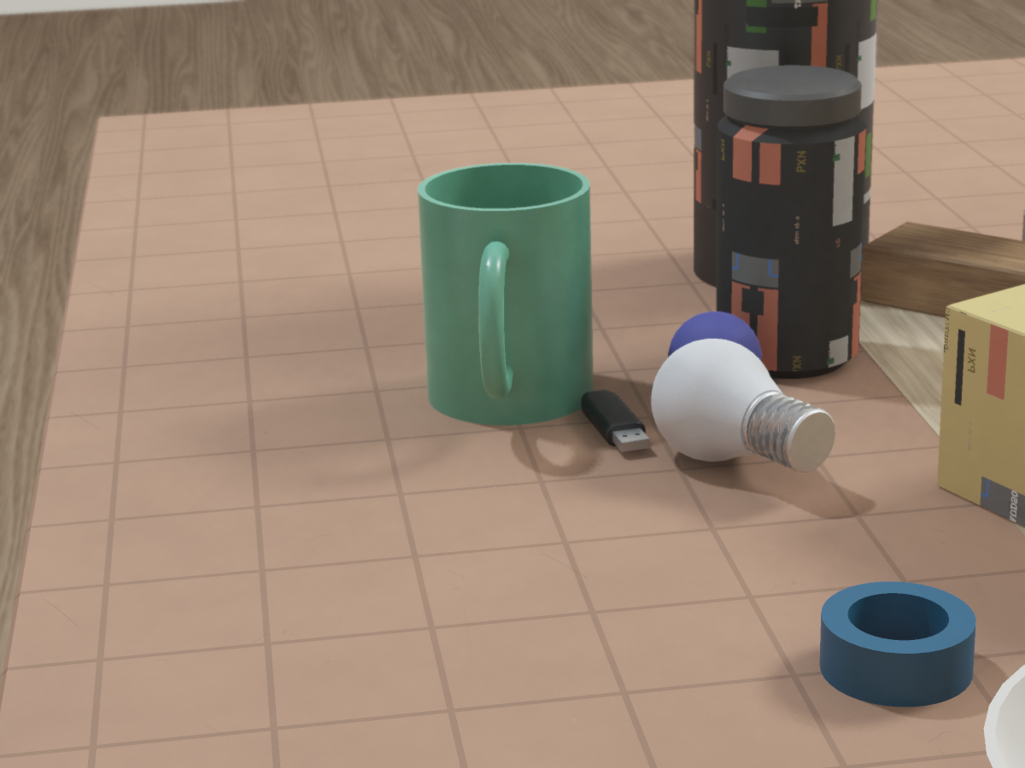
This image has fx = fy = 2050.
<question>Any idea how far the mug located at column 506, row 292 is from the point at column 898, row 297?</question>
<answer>232 mm</answer>
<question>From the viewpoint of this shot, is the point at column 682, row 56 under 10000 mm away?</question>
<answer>yes</answer>
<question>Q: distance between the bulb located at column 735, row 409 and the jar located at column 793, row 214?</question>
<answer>119 mm</answer>
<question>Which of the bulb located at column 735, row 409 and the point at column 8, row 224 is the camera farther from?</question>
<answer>the point at column 8, row 224</answer>
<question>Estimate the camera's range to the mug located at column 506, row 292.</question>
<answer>842 mm</answer>
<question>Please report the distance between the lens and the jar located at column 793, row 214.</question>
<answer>869 mm</answer>
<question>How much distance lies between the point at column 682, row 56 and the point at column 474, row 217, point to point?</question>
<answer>3658 mm</answer>
